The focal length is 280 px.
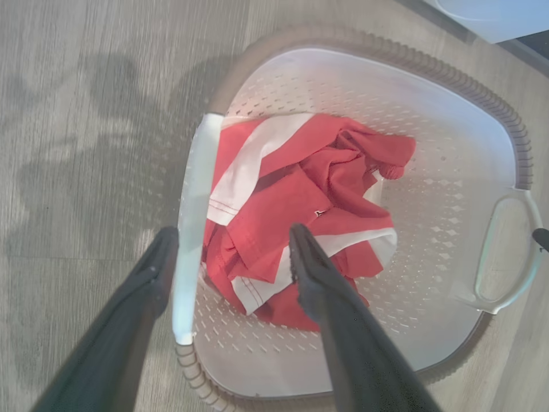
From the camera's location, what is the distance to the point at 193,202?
127 mm

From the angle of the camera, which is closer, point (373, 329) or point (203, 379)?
point (373, 329)

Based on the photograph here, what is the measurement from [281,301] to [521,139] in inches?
9.50

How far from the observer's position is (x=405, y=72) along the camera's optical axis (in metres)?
0.190

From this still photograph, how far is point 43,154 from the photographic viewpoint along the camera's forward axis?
21.2cm

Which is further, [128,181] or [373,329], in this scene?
[128,181]

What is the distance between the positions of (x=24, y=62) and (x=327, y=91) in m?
0.243

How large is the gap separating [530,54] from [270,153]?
1.823 feet

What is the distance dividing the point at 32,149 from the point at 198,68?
0.162m

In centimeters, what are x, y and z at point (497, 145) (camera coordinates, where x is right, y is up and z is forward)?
(19.0, 5.2, 25.4)

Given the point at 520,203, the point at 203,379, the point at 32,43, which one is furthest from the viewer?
the point at 520,203

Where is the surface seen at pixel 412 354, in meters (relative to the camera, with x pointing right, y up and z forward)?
(0.128, -0.139, 0.276)

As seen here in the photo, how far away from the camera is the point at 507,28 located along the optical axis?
0.356 meters

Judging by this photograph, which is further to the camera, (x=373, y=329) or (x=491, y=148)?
(x=491, y=148)

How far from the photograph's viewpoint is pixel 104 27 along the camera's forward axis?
0.701 ft

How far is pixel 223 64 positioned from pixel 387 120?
16.3 cm

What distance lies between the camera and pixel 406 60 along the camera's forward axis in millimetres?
181

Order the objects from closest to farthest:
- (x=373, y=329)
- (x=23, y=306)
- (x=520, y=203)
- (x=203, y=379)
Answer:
(x=373, y=329) → (x=203, y=379) → (x=23, y=306) → (x=520, y=203)

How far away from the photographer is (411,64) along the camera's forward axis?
0.184m

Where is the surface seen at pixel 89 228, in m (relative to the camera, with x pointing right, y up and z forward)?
(-0.169, -0.021, 0.239)

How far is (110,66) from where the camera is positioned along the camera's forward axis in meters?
0.222

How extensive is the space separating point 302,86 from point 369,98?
5.9 cm

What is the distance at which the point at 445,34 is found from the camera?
0.401m
